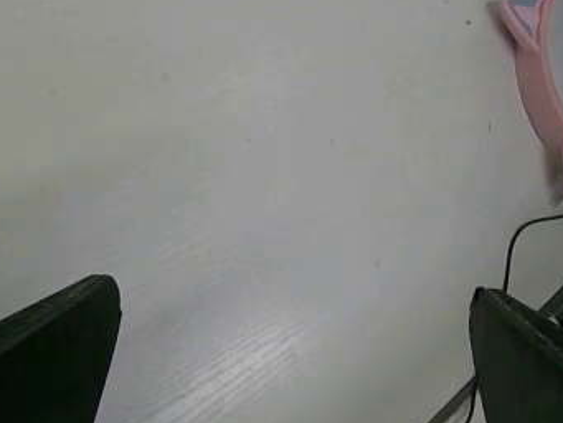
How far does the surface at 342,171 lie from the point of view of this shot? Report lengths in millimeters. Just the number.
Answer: 386
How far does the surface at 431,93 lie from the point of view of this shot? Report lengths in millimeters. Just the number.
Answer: 442
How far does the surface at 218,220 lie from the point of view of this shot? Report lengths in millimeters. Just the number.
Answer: 332
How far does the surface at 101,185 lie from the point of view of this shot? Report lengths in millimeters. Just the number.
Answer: 297
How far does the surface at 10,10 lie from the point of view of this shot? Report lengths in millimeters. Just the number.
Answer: 282
